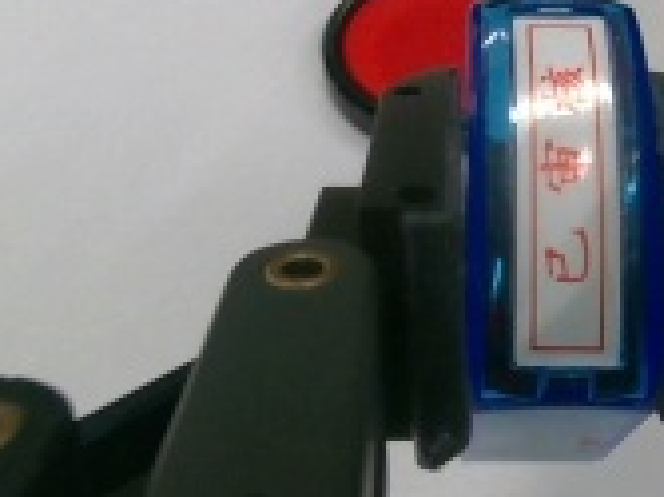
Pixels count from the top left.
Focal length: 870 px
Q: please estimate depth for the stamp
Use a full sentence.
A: The camera sees the stamp at a depth of 0.095 m.
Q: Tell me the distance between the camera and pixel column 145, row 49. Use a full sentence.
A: The distance from the camera to pixel column 145, row 49 comes out to 0.292 m.
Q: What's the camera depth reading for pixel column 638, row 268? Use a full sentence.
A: Seen from the camera, pixel column 638, row 268 lies at a depth of 0.094 m.
